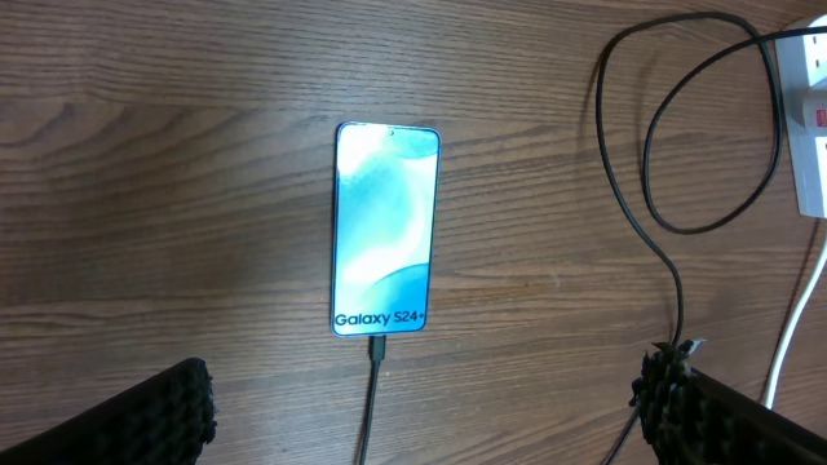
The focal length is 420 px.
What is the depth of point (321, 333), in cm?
32.1
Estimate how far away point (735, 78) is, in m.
0.398
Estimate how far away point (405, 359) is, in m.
0.349
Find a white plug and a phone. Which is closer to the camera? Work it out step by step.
White plug: pixel (799, 51), depth ≈ 38.6 cm
Phone: pixel (385, 154), depth ≈ 29.9 cm
Comparison: 29.9 < 38.6
Closer to the camera: phone
